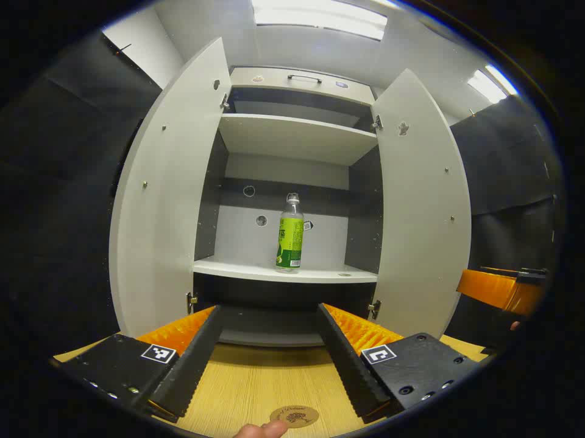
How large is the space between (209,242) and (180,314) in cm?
31.0

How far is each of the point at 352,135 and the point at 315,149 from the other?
149 millimetres

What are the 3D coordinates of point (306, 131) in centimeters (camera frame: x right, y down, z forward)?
(4.3, -28.1, 50.6)

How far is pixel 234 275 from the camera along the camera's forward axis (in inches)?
15.43

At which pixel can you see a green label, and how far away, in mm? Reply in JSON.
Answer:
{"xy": [289, 234], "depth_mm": 447}

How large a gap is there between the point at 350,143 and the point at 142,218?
0.57 meters

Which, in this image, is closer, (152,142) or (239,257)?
(152,142)

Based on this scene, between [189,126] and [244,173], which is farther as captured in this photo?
[244,173]

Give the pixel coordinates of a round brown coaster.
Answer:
(295,417)

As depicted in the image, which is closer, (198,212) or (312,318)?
(198,212)

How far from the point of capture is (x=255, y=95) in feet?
1.65

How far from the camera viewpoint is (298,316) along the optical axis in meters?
0.58

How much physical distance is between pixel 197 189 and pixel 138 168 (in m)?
0.21

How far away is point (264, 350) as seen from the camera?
49.8 cm

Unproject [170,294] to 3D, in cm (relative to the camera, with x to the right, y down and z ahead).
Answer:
(-19.9, 14.1, 25.7)

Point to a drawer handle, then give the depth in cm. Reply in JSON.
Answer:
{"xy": [304, 78], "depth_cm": 47.6}

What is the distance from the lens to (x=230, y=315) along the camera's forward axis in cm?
50.8

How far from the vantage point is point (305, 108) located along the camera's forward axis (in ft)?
1.87

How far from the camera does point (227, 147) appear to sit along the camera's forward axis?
619mm

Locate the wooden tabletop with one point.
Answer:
(260, 383)

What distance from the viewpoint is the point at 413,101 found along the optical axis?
0.30m
